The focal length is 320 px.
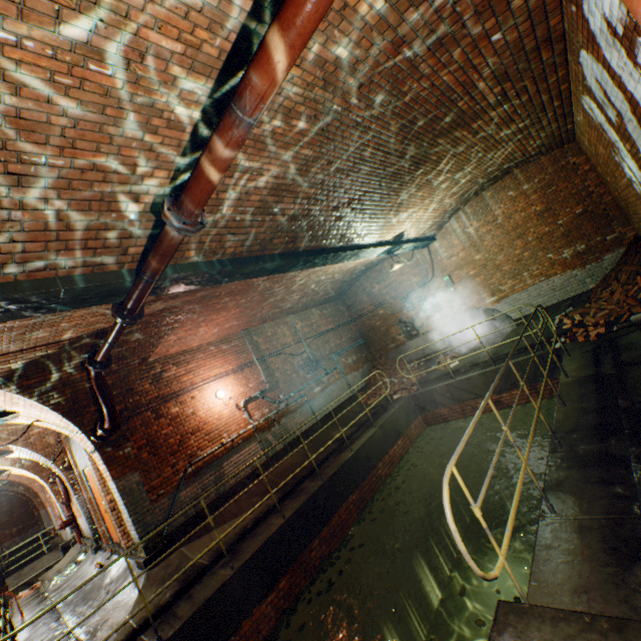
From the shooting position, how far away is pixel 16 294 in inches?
116

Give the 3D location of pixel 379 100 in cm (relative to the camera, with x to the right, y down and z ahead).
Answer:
(67, -250, 365)

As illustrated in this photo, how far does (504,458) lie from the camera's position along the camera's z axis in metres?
9.48

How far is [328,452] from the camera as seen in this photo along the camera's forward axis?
8.88m

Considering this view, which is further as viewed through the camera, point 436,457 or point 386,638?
point 436,457

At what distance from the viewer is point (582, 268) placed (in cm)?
911

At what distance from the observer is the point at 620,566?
2477 mm

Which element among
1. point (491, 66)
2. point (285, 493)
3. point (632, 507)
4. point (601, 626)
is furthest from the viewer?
point (285, 493)

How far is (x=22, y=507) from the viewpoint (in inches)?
890

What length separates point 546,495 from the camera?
140 inches

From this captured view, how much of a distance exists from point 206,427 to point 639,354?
9066 millimetres

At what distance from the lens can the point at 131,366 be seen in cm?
692

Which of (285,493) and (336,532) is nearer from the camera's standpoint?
(336,532)

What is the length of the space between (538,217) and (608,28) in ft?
26.7

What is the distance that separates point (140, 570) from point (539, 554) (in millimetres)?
7280

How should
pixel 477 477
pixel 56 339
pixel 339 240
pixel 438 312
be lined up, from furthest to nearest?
pixel 438 312 > pixel 477 477 > pixel 339 240 > pixel 56 339

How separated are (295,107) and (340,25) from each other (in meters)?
0.77

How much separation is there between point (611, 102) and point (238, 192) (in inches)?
170

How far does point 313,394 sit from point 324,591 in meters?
5.64

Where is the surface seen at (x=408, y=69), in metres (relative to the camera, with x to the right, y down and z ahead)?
(0.92, -2.62, 3.35)

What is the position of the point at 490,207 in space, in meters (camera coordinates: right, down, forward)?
(5.38, -3.57, 10.15)

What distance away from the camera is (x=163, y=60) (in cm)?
219
